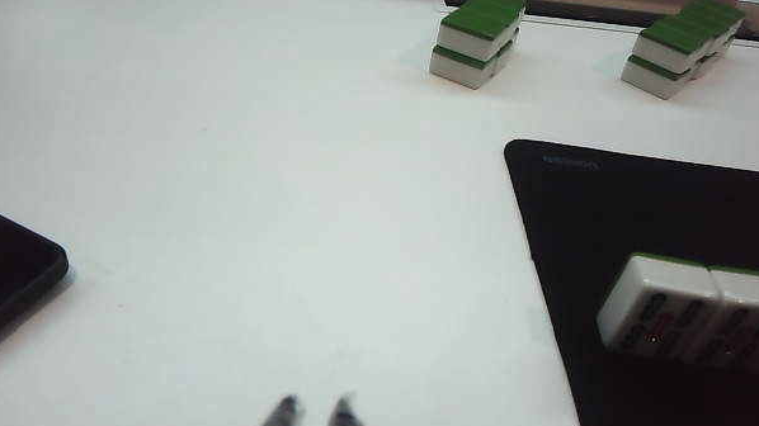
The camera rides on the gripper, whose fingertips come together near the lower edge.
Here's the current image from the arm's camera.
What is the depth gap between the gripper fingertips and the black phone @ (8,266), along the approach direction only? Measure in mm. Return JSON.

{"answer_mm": 137}

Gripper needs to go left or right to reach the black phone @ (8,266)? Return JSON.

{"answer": "left"}

